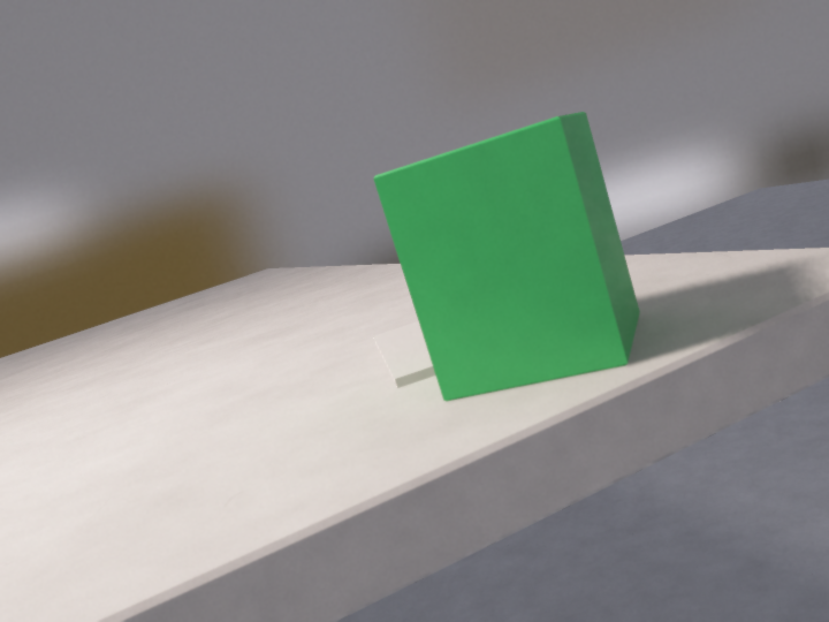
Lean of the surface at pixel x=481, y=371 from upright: 0°
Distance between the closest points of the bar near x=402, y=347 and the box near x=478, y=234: 0.006 m
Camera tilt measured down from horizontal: 9°
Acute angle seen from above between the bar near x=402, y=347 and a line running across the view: 82°
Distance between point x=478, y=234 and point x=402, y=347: 0.138 m
